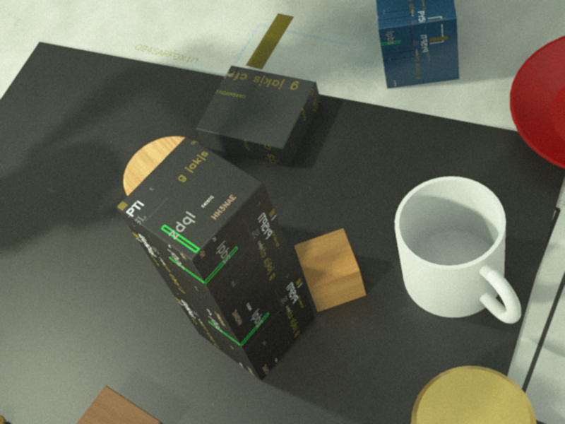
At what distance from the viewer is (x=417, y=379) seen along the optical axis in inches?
26.10

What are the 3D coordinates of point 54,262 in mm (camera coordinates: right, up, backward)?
(-206, -46, -789)

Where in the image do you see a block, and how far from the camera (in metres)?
[330,270], 0.681 metres

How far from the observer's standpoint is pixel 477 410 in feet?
1.99

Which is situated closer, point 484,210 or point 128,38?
point 484,210

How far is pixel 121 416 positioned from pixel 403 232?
0.26 m

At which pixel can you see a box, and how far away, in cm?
(221, 254), 54.9 cm

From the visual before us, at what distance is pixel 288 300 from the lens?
0.66 m

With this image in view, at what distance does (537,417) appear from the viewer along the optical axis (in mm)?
632

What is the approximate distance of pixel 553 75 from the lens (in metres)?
0.78

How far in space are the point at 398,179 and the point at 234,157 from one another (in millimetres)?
156

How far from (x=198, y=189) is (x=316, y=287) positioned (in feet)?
0.54

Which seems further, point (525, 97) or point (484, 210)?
point (525, 97)

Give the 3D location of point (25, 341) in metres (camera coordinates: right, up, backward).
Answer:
(-0.221, -0.111, -0.750)

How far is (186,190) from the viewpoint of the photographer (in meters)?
0.56

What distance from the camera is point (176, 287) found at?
2.065 feet

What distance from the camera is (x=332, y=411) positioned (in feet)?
2.17

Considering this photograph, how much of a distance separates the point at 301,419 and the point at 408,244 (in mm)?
162
